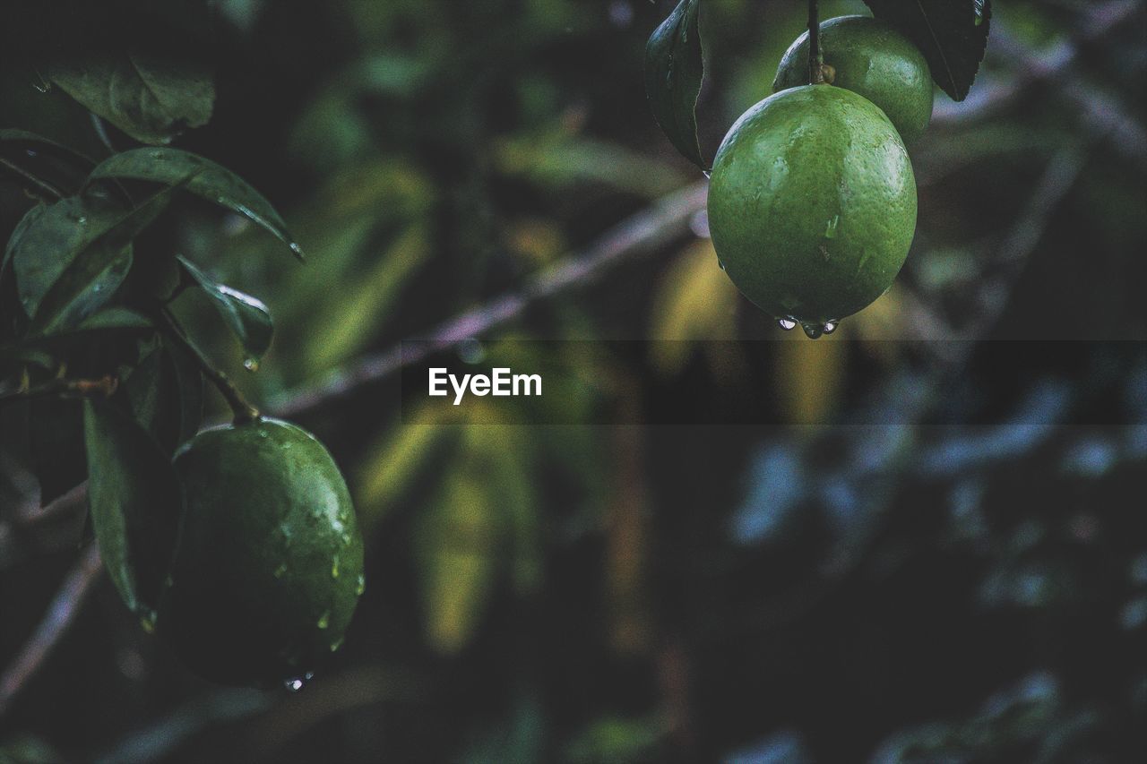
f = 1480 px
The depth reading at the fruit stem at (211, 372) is 36.4 cm.
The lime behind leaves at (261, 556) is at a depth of 36.1 cm.
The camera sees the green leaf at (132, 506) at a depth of 32.9 cm.
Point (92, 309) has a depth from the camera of 33.6 cm.
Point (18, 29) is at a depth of 35.2 cm.
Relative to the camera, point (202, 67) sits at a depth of 36.4 cm.
